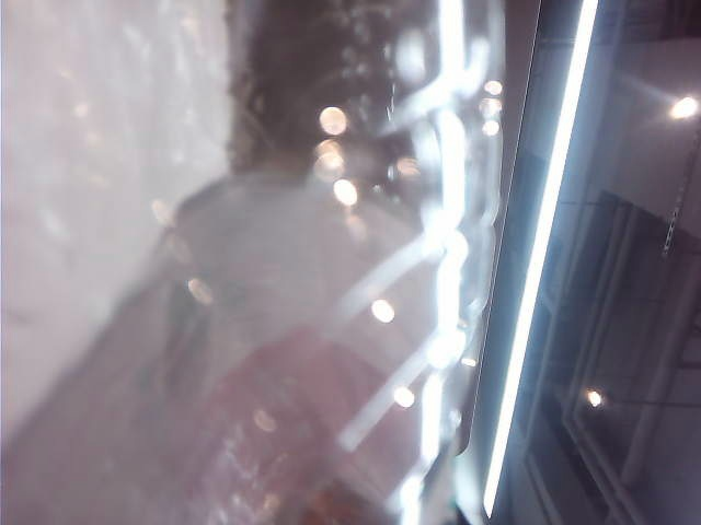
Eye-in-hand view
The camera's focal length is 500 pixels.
**How much distance separates the camera from the surface at (622, 287) in metres?**
The surface at (622, 287) sits about 3.16 meters away.

**Check: the surface at (567, 450) nearer than 5 meters to camera? (yes/no)**
yes

**What depth would a depth sensor at the camera report for the surface at (593, 363) in metres?**
Approximately 3.42 meters.

**What is the direct line distance between the surface at (560, 252) and the surface at (546, 445) in metres?**
They're about 1.42 meters apart.

